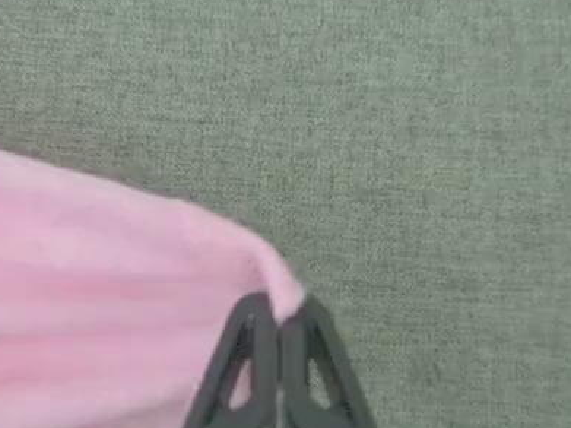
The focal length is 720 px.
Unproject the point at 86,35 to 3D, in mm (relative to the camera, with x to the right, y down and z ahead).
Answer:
(-48, -42, 172)

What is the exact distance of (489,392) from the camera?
156 millimetres

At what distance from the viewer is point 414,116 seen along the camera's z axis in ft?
0.553

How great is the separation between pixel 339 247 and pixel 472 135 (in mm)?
41

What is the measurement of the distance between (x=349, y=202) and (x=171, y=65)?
5.3 centimetres

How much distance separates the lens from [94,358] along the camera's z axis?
0.133 metres

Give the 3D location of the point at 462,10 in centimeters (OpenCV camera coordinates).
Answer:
(4.2, -4.9, 17.6)

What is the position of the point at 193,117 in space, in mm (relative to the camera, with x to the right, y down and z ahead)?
(-22, -22, 167)

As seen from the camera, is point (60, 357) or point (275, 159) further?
point (275, 159)

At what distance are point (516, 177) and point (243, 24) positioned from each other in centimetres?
7.3

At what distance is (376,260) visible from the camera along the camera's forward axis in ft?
0.528

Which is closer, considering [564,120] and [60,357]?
[60,357]

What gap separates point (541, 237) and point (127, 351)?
0.308 ft

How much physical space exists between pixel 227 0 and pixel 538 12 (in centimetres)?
7.6

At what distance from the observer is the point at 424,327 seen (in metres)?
0.158

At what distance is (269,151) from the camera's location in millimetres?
166

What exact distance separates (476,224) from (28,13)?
11.6 centimetres

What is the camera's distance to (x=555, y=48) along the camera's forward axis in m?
0.174

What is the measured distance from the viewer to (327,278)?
159 mm

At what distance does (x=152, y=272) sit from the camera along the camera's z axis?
13.0 centimetres
